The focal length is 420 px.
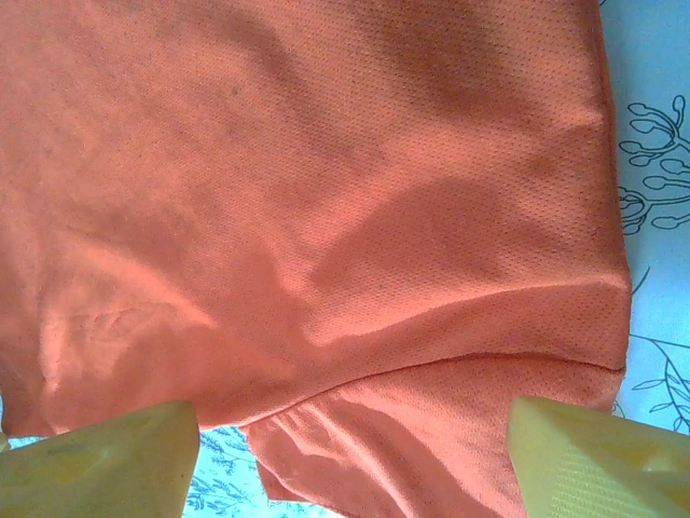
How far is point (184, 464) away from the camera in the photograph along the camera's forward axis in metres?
0.088

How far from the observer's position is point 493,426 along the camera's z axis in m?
0.145

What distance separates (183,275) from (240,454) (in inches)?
4.60

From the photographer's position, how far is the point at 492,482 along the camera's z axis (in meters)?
0.158

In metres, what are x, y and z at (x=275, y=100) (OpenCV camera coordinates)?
(-0.026, -0.057, 0.152)

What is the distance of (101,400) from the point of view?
309mm

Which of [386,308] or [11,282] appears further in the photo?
[11,282]

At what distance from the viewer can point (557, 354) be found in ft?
0.436

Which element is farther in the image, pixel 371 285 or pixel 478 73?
pixel 371 285

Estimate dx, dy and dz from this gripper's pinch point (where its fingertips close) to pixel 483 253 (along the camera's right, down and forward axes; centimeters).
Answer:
(4.2, -3.7, 4.1)

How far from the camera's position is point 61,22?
0.624ft

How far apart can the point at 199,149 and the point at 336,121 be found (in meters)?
0.069

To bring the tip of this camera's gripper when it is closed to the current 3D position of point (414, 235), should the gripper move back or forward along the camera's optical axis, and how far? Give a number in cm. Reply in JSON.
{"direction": "forward", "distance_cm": 5.1}

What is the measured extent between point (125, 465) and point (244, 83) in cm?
13.3

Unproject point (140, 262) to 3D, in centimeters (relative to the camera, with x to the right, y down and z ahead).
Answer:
(-11.3, 0.2, 22.8)

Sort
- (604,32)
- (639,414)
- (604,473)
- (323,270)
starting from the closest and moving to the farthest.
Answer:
(604,473) → (604,32) → (639,414) → (323,270)

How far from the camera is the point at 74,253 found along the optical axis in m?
0.259

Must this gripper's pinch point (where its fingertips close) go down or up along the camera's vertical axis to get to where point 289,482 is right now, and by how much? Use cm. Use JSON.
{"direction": "down", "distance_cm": 8.2}

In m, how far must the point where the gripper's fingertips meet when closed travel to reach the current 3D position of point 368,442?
0.099

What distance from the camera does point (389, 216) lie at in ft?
0.479

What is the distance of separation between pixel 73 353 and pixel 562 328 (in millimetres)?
330

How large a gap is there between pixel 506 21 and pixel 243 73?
0.092 metres

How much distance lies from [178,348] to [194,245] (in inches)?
2.94

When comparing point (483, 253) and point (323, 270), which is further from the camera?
point (323, 270)

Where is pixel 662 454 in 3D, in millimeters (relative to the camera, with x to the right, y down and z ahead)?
(52, 32, 69)

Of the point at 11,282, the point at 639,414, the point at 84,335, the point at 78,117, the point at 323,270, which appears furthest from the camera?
the point at 11,282

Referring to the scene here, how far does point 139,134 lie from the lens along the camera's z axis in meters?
0.193
